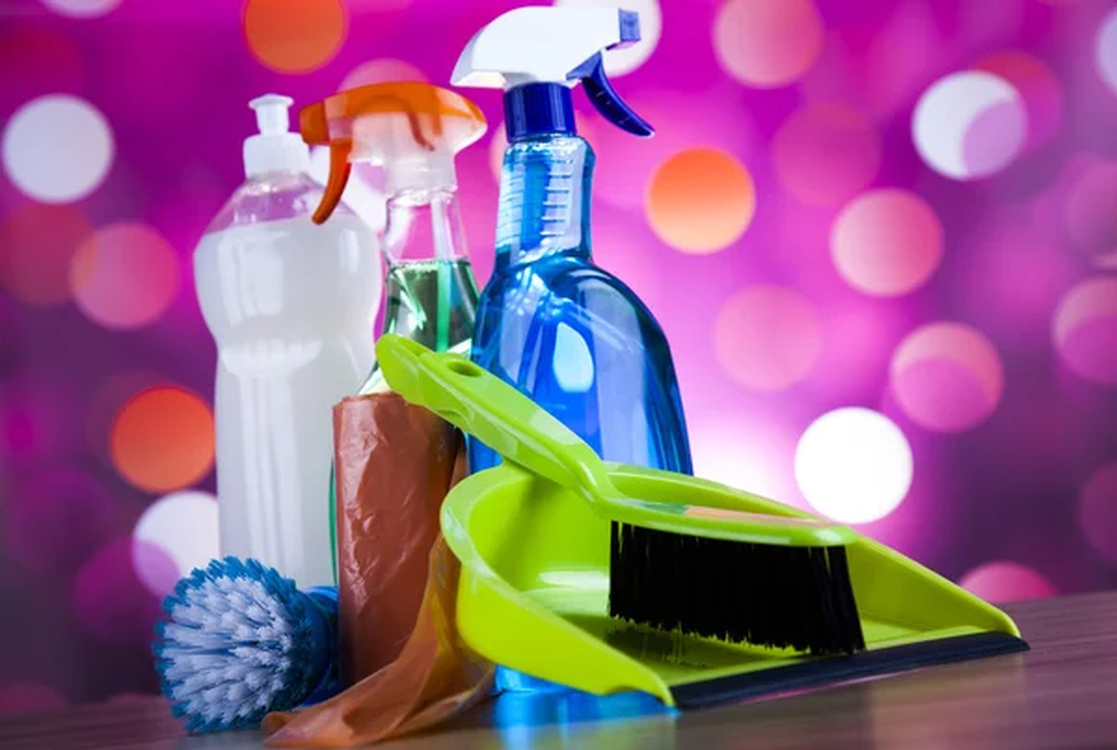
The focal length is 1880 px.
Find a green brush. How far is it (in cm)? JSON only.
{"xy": [656, 533], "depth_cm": 67.9}
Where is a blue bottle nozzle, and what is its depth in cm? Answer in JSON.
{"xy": [551, 66], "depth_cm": 78.4}
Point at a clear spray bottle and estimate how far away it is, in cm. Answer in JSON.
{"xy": [412, 205], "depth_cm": 84.9}
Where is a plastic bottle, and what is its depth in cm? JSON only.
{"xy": [283, 348], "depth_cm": 91.6}
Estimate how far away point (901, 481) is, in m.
1.20
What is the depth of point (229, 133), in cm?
114.1
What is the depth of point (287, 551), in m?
0.89
